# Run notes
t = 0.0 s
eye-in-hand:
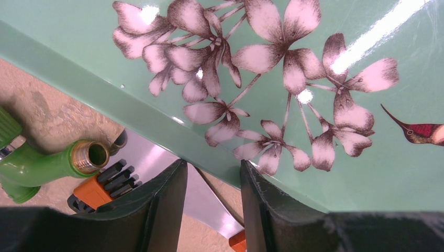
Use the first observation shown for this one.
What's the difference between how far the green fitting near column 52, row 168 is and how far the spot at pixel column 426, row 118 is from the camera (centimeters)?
approximately 3.2cm
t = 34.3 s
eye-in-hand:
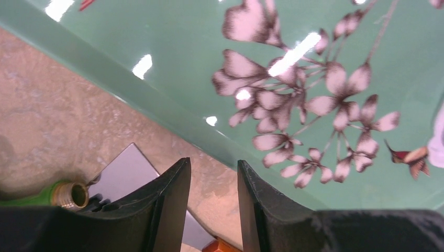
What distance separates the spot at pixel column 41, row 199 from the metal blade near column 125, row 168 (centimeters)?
approximately 5.3cm
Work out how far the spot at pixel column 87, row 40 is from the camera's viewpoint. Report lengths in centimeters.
approximately 12.3cm
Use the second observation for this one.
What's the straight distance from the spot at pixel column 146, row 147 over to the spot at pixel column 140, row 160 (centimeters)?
approximately 1.3cm
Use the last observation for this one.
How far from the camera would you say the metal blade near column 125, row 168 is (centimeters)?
approximately 16.8cm
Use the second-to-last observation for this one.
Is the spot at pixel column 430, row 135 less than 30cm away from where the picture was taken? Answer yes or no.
yes
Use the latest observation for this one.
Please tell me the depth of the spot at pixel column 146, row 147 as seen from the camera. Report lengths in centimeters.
approximately 16.2cm
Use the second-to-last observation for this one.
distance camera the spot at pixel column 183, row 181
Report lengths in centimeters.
approximately 13.0cm
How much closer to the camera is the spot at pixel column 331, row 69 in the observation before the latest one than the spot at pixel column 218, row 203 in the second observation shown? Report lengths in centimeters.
8.0cm
